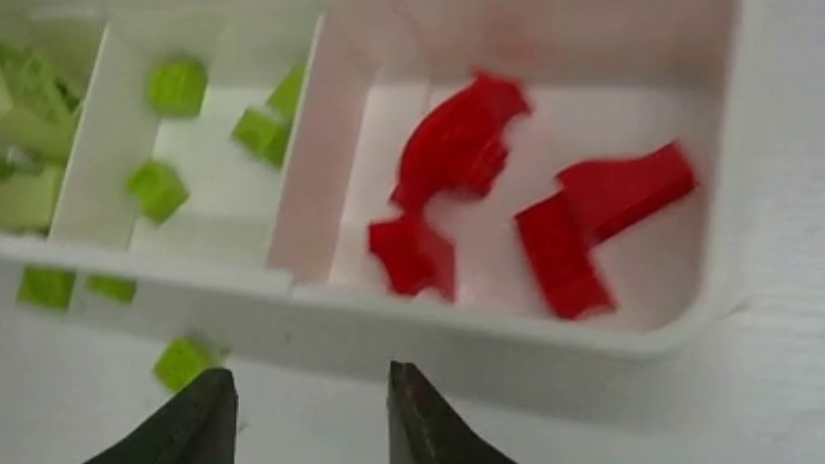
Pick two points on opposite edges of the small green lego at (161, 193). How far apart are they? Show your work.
Physical span ≈ 2.1 cm
Opposite edges: (138, 169), (176, 208)
Span in pixels = √((176 − 138)² + (208 − 169)²) = 54 px
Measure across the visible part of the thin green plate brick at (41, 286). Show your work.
Physical span ≈ 2.0 cm
Opposite edges: (21, 282), (73, 292)
Span in pixels = √((73 − 21)² + (292 − 282)²) = 53 px
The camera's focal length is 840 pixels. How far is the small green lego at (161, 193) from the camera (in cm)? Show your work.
Distance from the camera = focal length × physical span ÷ span in pixels = 840 × 2.1 ÷ 54 = 32.7 cm
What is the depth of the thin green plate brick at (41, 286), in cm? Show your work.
Distance from the camera = focal length × physical span ÷ span in pixels = 840 × 2.0 ÷ 53 = 31.7 cm
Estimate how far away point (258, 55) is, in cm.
28.8
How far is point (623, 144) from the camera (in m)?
0.239
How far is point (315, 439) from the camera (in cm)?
26.4
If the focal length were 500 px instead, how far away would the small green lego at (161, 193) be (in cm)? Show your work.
Distance from the camera = focal length × physical span ÷ span in pixels = 500 × 2.1 ÷ 54 = 19.4 cm
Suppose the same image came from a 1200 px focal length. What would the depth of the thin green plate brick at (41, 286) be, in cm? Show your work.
Distance from the camera = focal length × physical span ÷ span in pixels = 1200 × 2.0 ÷ 53 = 45.3 cm
